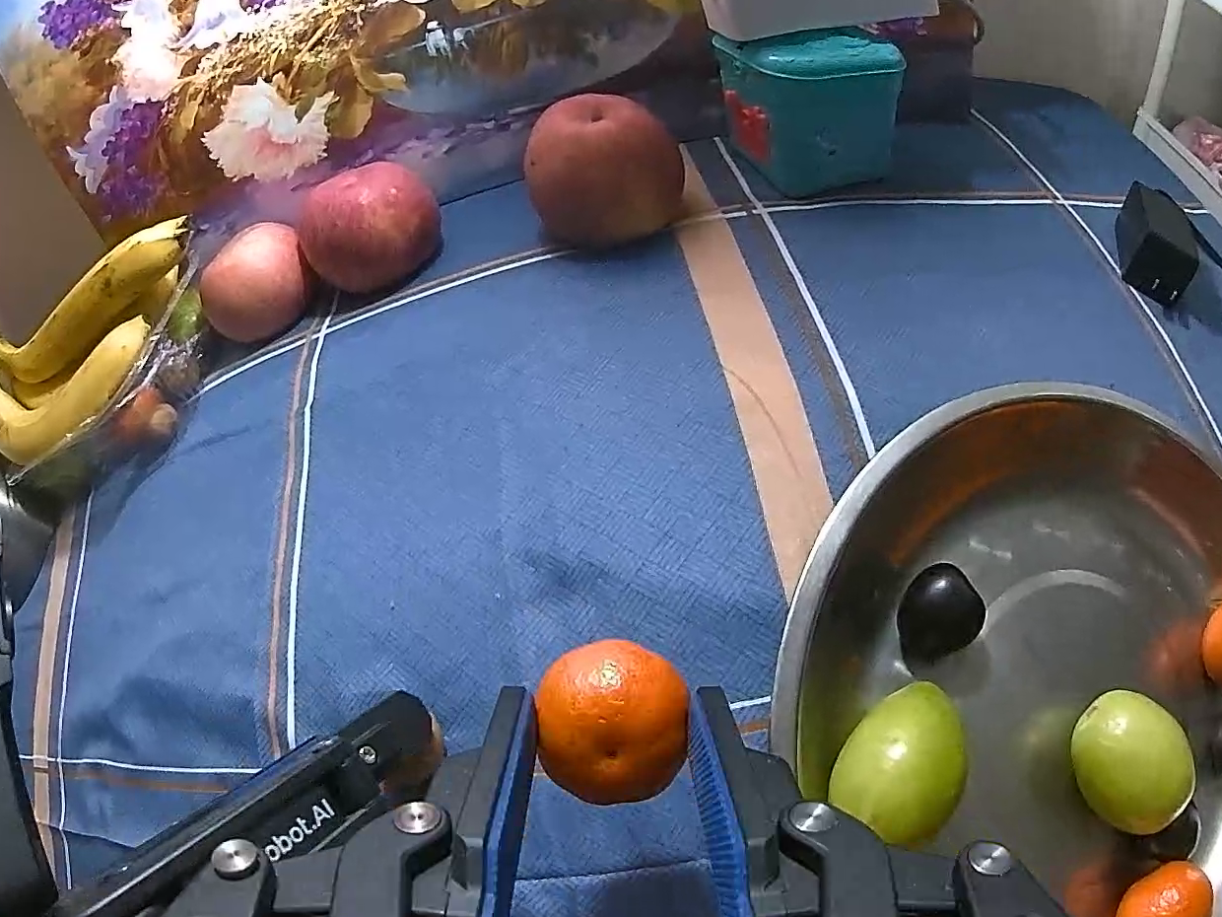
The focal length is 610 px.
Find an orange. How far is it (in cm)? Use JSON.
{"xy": [610, 701], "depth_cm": 11.9}
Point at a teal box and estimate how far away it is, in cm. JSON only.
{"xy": [813, 101], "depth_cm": 21.2}
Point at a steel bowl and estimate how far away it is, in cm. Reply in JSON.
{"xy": [1098, 532], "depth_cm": 17.5}
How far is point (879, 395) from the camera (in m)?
0.211
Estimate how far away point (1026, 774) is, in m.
0.155
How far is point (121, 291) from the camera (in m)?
0.239
